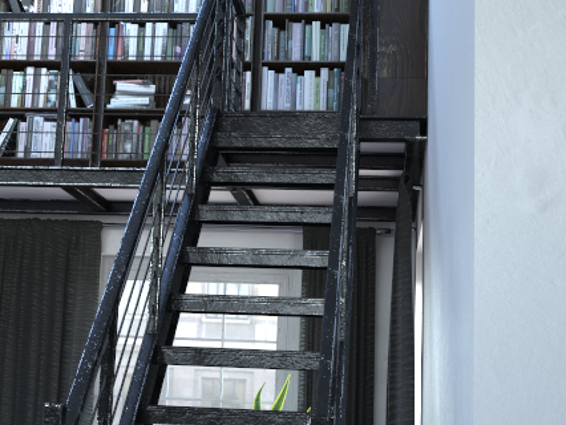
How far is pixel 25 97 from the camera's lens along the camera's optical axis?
6.74 meters

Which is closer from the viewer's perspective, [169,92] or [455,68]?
[455,68]

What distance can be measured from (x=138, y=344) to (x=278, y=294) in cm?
87

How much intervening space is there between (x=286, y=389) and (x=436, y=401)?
9.33 feet

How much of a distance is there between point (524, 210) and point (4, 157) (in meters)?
5.05

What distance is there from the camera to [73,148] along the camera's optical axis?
6.66 m

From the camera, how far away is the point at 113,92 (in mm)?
6903

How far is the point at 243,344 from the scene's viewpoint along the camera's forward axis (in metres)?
6.81

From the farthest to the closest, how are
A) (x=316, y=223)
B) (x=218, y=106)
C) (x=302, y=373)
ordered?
(x=302, y=373)
(x=218, y=106)
(x=316, y=223)

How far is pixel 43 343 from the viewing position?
21.9ft

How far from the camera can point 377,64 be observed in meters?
4.74

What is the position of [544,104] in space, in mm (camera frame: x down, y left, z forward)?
(-189, -452, 2066)

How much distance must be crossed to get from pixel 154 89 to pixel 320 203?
1.15 meters

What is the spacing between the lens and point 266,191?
6.34 metres

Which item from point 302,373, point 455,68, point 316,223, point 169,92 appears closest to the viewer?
point 455,68

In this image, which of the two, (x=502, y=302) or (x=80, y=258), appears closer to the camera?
(x=502, y=302)

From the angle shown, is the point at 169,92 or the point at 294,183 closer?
the point at 294,183

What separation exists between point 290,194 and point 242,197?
349 millimetres

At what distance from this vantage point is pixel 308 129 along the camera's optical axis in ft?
15.3

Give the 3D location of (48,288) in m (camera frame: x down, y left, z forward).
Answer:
(0.44, 1.35, 6.72)

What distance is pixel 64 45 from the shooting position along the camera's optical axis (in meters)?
6.06

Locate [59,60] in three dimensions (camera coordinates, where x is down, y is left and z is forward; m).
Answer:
(-0.88, 1.30, 6.73)

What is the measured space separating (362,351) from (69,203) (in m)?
1.89
